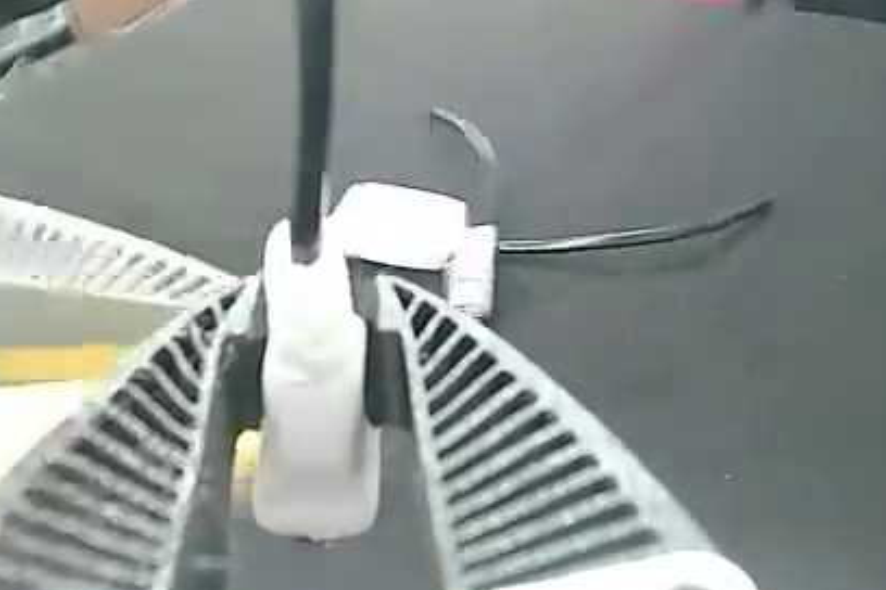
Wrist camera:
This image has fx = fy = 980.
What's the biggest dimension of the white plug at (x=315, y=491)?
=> 1.5 in, roughly.
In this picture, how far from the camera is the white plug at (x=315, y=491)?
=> Approximately 4.9 in.
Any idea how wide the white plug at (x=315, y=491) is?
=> I'd say 0.5 in.
